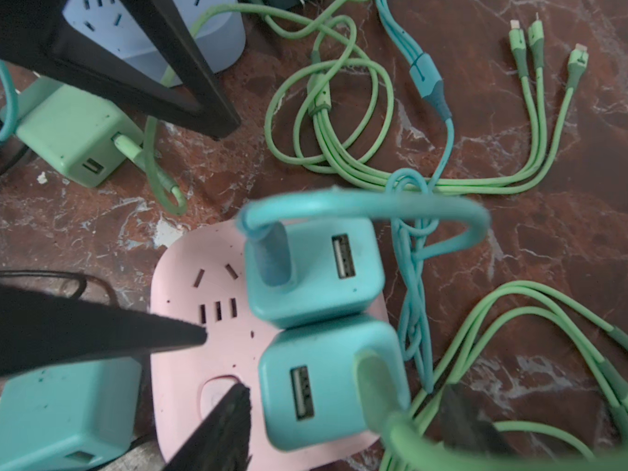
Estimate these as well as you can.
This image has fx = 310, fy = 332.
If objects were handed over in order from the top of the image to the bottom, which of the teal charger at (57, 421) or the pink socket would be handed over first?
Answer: the pink socket
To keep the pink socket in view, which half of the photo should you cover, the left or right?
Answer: right
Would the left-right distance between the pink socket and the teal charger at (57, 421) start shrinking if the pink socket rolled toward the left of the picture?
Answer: yes
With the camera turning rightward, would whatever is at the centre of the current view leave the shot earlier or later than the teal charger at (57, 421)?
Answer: later
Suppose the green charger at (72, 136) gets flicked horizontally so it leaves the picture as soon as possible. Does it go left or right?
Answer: left
